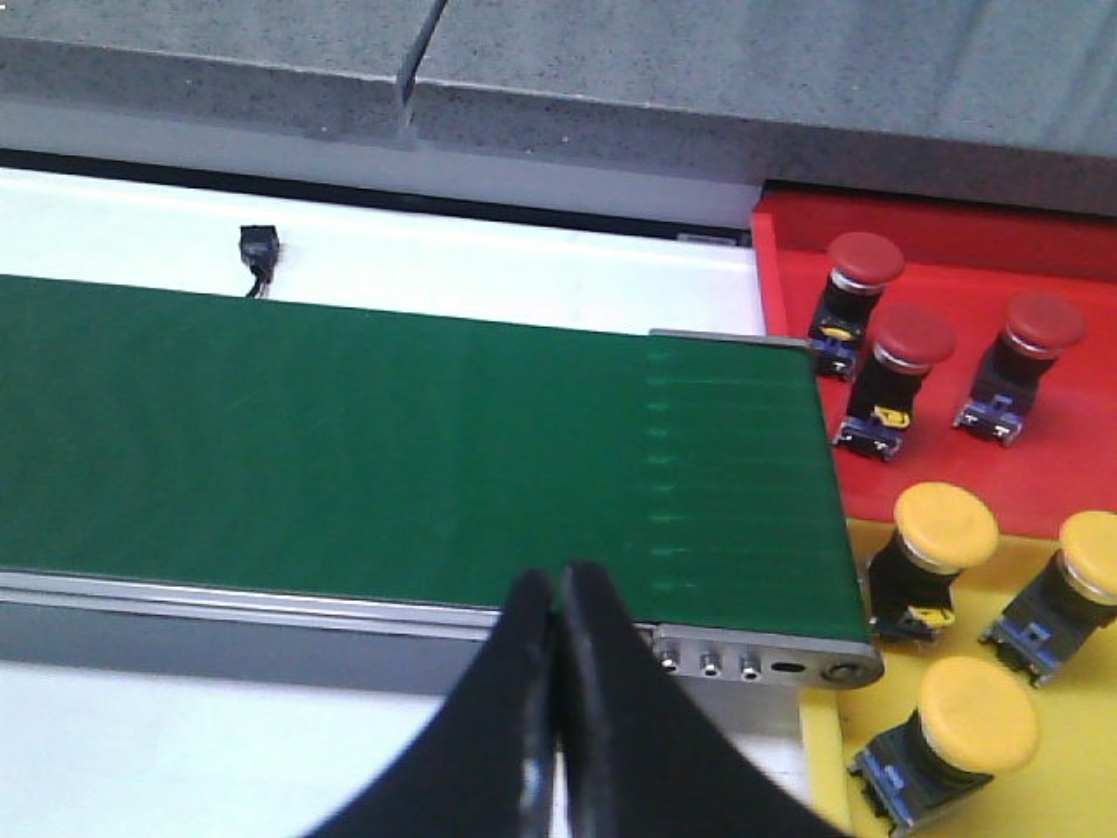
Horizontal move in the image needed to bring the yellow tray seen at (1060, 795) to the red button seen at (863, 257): left.
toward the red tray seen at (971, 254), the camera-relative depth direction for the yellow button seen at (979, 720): farther
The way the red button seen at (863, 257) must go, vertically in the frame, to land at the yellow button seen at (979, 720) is down.
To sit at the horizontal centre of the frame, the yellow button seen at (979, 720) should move left.
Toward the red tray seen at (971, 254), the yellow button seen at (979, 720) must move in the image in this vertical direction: up.
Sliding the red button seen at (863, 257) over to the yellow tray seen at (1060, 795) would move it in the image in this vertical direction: down.
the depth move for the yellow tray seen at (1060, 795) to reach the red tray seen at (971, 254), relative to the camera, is farther
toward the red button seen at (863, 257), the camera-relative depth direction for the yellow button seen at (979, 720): farther
